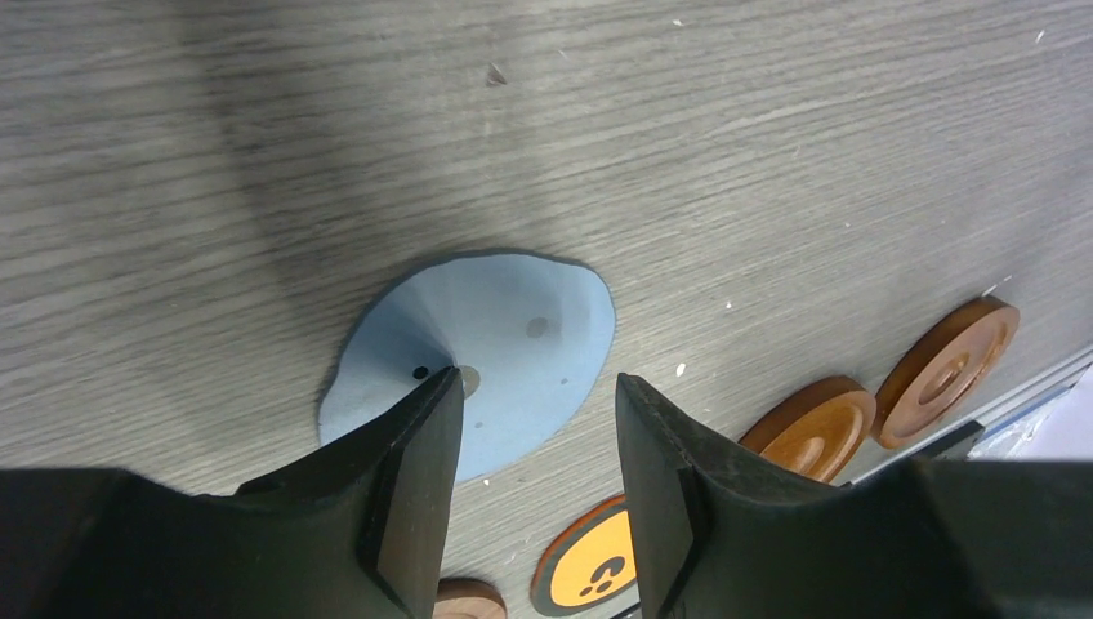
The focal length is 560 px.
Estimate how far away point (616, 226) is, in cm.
15.2
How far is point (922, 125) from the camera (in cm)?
19.3
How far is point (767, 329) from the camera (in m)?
0.220
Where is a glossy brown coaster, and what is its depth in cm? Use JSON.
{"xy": [954, 355], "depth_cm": 31.2}
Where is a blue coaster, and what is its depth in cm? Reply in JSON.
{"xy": [503, 315], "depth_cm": 14.9}
